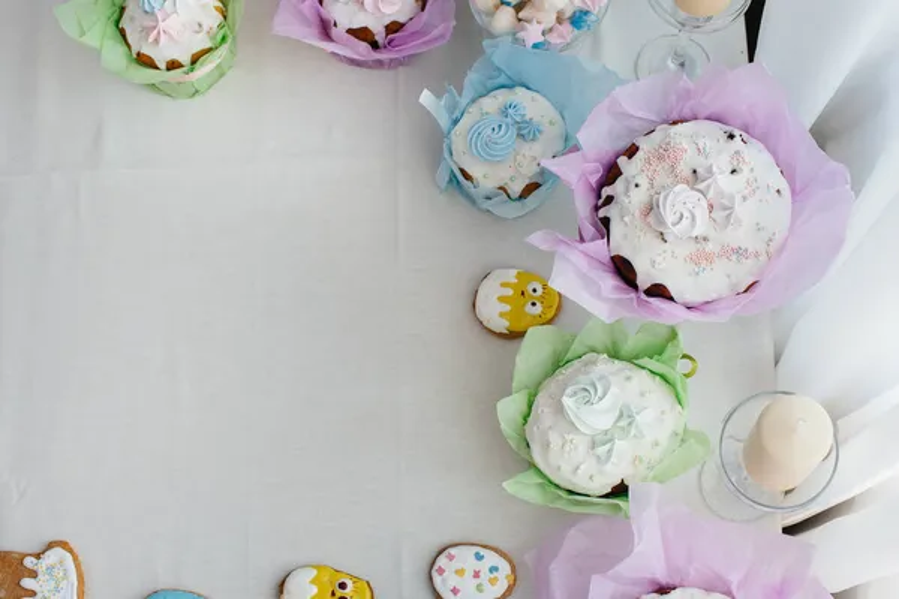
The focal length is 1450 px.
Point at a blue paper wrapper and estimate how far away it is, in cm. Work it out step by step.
Location: (535, 77)
Edges: (439, 186), (577, 57)
Apparent size = √((577 - 439)² + (186 - 57)²) = 189 px
True size ≈ 15.3 cm
Distance = focal length · true size / apparent size = 1450 · 15.3 / 189 = 117.4 cm
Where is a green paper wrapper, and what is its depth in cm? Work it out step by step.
Location: (567, 351)
Edges: (504, 484), (674, 328)
Apparent size = √((674 - 504)² + (484 - 328)²) = 231 px
True size ≈ 17.9 cm
Distance = focal length · true size / apparent size = 1450 · 17.9 / 231 = 112.4 cm
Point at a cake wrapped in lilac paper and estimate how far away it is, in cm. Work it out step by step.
Location: (697, 202)
Edges: (529, 238), (844, 169)
Apparent size = √((844 - 529)² + (238 - 169)²) = 322 px
True size ≈ 23.1 cm
Distance = focal length · true size / apparent size = 1450 · 23.1 / 322 = 104.0 cm
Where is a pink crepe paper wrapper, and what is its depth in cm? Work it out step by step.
Location: (722, 107)
Edges: (531, 238), (842, 166)
Apparent size = √((842 - 531)² + (238 - 166)²) = 319 px
True size ≈ 23.1 cm
Distance = focal length · true size / apparent size = 1450 · 23.1 / 319 = 105.0 cm
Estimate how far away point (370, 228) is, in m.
1.23
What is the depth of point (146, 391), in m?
1.22
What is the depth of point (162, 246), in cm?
124.9
